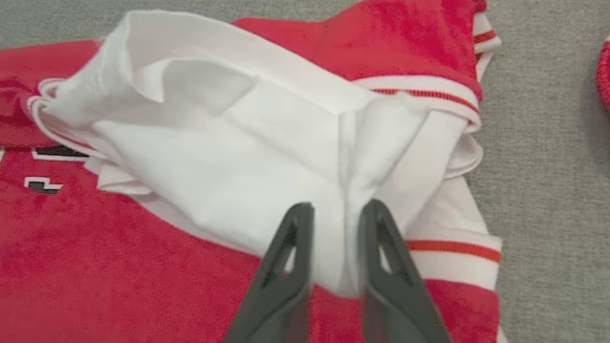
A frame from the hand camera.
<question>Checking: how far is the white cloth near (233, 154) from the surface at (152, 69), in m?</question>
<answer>0.031 metres</answer>
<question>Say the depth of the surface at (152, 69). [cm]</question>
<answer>12.5 centimetres</answer>
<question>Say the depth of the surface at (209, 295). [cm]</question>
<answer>15.9 centimetres</answer>
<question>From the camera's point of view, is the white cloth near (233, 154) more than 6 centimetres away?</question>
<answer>yes</answer>
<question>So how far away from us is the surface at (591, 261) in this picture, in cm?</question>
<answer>15.4 centimetres</answer>
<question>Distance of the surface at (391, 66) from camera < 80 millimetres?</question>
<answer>no</answer>
